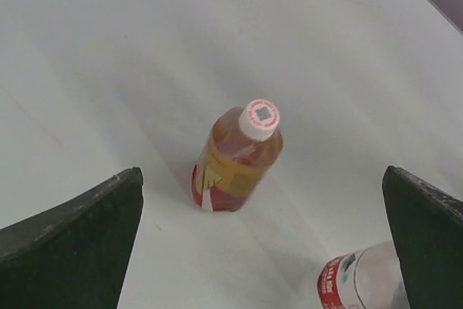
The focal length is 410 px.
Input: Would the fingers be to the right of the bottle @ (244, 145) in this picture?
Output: Yes
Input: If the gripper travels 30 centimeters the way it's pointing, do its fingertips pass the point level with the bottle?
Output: Yes
